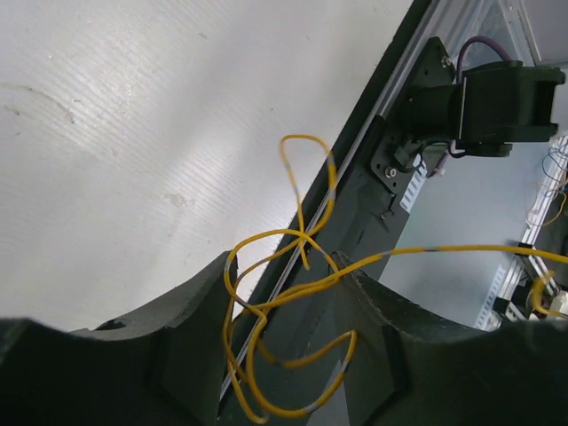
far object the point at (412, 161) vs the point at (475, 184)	the point at (475, 184)
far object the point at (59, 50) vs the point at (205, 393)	the point at (59, 50)
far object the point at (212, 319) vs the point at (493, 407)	the point at (212, 319)
